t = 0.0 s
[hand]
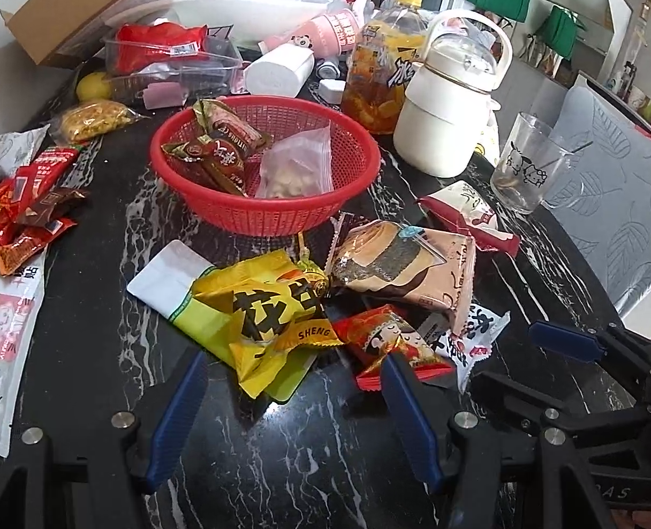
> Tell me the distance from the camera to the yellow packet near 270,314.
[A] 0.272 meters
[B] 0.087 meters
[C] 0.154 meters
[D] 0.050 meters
[C] 0.154 meters
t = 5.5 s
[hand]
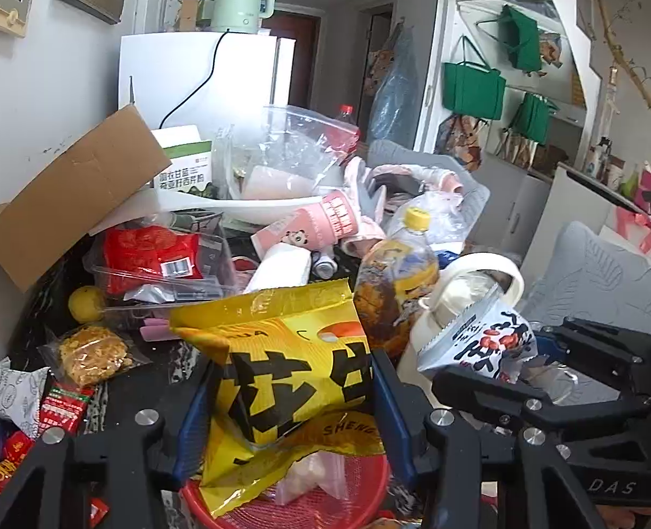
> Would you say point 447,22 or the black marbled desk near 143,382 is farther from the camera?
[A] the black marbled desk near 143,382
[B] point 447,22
[B] point 447,22
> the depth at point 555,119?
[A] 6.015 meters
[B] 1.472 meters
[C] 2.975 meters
[C] 2.975 meters
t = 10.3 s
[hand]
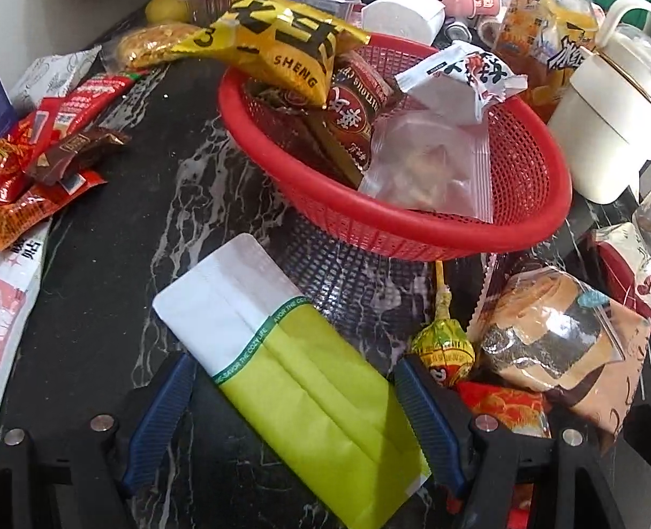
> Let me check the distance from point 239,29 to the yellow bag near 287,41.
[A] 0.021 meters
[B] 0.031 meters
[A] 0.021 meters
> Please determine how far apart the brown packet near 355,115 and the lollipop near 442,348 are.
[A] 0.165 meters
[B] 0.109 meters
[B] 0.109 meters
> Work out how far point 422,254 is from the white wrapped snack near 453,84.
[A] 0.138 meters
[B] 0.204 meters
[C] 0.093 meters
[C] 0.093 meters
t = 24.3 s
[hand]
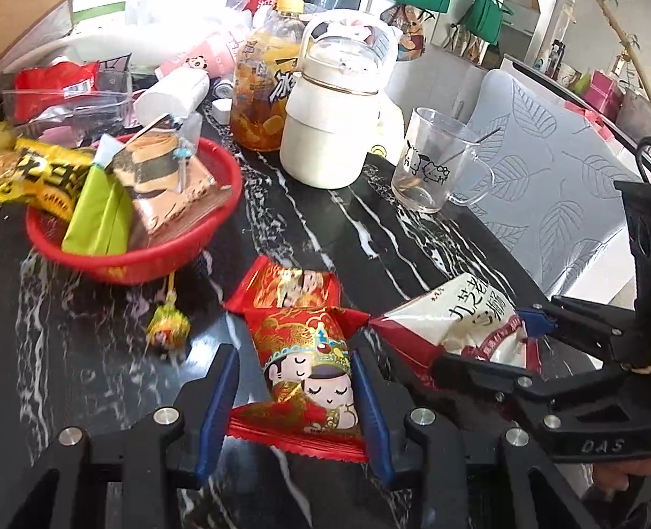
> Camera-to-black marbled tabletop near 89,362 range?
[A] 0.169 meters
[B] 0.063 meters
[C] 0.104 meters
[A] 0.169 meters
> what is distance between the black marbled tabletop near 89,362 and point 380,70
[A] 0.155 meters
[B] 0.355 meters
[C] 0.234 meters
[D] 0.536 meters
[B] 0.355 meters
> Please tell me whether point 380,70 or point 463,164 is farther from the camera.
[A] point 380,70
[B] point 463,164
[B] point 463,164
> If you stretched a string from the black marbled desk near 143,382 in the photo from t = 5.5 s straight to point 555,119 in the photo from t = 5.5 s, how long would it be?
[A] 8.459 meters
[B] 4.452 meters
[B] 4.452 meters
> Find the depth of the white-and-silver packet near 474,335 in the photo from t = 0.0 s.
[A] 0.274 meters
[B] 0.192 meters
[B] 0.192 meters
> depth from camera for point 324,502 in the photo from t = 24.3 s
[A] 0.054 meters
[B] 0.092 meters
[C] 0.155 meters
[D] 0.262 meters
[C] 0.155 meters
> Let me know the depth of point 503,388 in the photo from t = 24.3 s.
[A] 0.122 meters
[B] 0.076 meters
[A] 0.122 meters
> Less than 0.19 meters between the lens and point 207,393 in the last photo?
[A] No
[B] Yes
[B] Yes
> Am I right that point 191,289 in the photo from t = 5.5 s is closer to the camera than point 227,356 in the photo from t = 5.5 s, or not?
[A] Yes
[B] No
[B] No
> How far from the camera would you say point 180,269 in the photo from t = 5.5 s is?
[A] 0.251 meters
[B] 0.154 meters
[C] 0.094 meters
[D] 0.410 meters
[D] 0.410 meters
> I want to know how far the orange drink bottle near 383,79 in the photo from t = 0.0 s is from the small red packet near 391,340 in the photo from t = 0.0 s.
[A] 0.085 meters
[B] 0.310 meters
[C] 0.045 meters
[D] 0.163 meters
[B] 0.310 meters
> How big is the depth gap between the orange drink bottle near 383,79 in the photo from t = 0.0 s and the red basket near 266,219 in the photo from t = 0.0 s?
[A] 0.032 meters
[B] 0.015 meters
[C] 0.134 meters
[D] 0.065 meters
[C] 0.134 meters
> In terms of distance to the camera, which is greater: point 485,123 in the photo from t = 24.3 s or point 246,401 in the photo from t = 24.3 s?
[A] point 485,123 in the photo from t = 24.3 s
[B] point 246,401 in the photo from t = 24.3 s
[A] point 485,123 in the photo from t = 24.3 s
